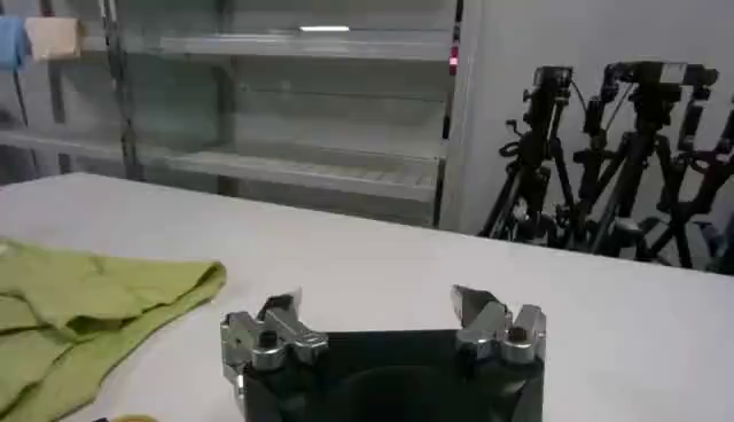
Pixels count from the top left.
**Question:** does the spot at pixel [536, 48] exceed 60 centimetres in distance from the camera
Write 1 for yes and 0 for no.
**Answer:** 1

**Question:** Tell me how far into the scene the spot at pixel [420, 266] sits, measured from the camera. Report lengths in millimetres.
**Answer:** 465 millimetres

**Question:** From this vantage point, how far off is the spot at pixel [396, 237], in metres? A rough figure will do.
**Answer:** 0.55 metres

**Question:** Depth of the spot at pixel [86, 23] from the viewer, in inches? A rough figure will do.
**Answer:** 51 inches

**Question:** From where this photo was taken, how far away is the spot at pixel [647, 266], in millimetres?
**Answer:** 495 millimetres

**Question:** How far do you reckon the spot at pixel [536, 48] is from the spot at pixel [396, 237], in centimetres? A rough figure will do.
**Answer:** 115 centimetres

